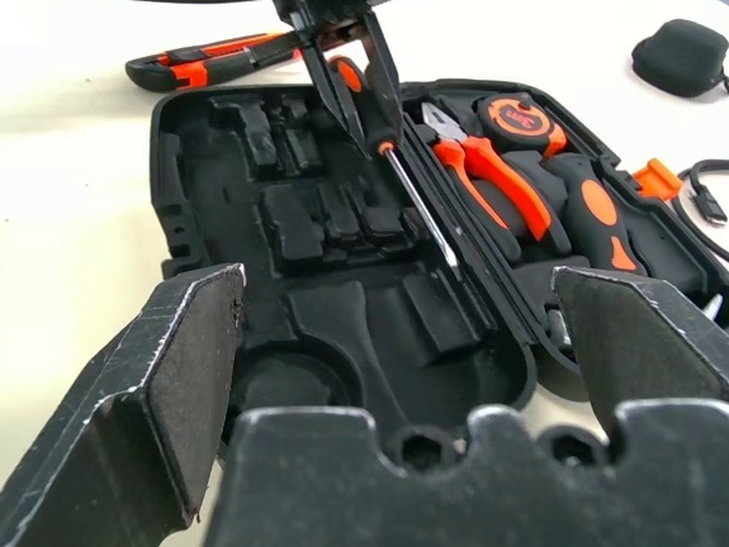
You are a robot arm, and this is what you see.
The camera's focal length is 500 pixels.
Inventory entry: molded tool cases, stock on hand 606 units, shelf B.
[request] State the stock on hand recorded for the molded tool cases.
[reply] The stock on hand is 606 units.
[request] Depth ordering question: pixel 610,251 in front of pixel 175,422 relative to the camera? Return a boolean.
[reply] False
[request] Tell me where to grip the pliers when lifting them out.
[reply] By the orange handles
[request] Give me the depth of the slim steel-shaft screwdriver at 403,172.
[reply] 283 millimetres.
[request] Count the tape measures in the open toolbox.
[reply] Just one
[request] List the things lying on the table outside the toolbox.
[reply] There is a utility knife, a small black case and a black cable.
